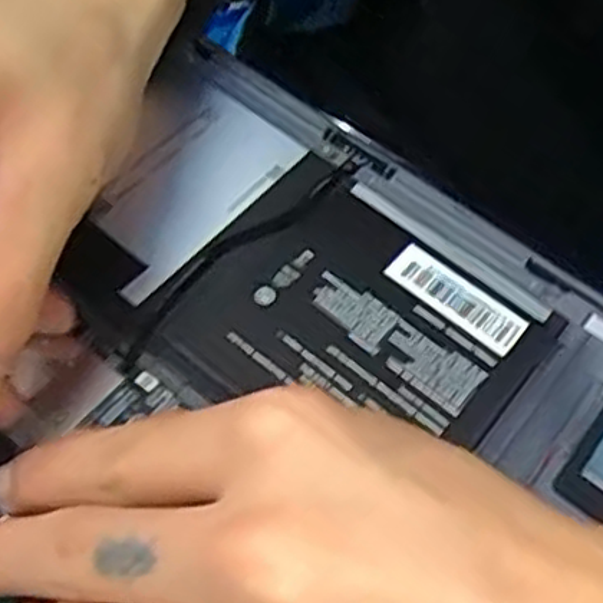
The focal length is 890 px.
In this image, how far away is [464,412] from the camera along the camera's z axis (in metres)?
0.25

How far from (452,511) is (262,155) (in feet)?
0.50

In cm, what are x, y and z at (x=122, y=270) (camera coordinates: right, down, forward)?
(-5.3, -0.9, 25.9)

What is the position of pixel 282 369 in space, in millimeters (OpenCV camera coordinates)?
(-6, 19, 252)

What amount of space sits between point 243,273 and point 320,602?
0.13 meters

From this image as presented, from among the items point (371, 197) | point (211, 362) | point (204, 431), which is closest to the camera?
point (204, 431)

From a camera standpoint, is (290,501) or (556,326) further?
(556,326)

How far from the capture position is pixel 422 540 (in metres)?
0.17

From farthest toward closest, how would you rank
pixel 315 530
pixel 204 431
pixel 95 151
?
pixel 95 151 → pixel 204 431 → pixel 315 530

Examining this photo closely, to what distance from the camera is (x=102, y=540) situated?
0.585 feet

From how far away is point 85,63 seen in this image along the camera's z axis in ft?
0.72

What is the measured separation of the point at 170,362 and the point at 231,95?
10.5 centimetres

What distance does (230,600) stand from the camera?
0.520ft

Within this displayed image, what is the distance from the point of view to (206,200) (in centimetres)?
27.9

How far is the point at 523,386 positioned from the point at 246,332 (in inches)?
3.19

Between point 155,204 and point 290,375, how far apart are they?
71mm

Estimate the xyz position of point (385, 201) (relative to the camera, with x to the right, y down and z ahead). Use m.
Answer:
(0.027, -0.032, 0.289)

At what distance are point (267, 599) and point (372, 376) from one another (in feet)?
0.35

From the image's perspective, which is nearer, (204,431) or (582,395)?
(204,431)

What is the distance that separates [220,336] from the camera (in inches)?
10.01

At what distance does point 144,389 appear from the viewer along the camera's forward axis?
24.4cm

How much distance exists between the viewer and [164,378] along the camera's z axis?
0.25 m

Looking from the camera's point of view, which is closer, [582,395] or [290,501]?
[290,501]
